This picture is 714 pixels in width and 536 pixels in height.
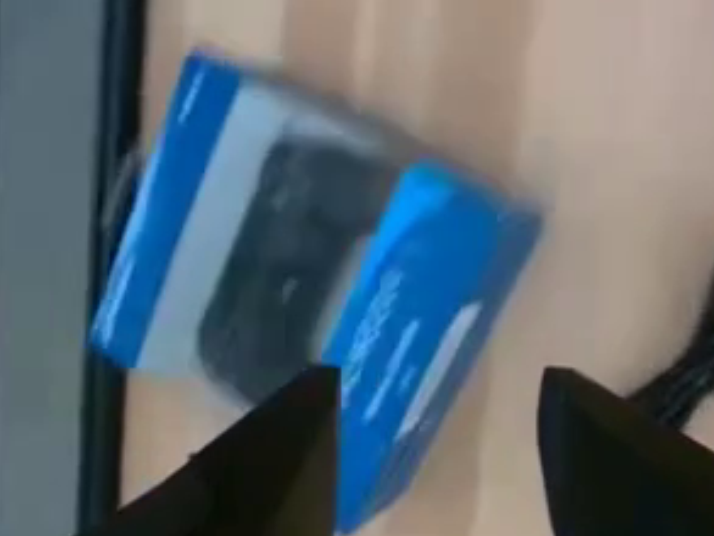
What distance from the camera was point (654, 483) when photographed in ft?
0.234

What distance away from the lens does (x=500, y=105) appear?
0.389m

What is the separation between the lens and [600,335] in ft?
1.218

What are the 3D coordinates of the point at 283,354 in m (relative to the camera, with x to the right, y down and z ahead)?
(-0.037, 0.044, 0.401)

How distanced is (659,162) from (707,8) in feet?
0.226

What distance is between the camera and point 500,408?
1.303 ft

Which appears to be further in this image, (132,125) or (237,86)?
(132,125)

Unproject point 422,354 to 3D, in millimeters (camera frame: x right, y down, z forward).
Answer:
(29, 38, 344)

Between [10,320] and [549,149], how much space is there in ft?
5.882

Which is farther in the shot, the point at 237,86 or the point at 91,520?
the point at 91,520

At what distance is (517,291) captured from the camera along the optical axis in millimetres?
390

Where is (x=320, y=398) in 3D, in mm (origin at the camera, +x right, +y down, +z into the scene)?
(-4, 16, 95)

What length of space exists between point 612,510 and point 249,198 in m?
0.347

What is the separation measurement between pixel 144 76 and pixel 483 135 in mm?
228

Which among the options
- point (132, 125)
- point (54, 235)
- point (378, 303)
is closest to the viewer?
point (378, 303)

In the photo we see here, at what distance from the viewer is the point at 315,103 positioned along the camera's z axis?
16.38 inches

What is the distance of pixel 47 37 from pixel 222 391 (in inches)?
63.74

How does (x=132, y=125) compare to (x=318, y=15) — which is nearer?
(x=318, y=15)

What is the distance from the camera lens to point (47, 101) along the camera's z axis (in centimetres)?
180.5

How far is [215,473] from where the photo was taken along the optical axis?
0.074m

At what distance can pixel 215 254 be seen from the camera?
417 millimetres

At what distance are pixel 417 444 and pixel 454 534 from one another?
6.0 centimetres

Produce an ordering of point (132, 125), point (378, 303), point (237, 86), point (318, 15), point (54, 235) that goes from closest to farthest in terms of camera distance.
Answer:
1. point (378, 303)
2. point (237, 86)
3. point (318, 15)
4. point (132, 125)
5. point (54, 235)
